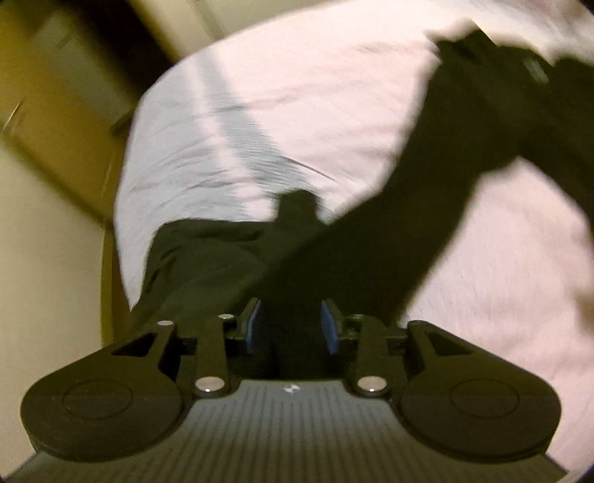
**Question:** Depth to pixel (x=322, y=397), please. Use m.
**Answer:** 0.06

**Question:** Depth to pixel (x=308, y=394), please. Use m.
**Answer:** 0.06

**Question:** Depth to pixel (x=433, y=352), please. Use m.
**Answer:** 0.07

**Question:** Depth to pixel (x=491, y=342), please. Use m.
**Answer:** 0.20

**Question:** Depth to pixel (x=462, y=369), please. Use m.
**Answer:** 0.06

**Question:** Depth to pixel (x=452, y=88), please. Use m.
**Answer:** 0.36

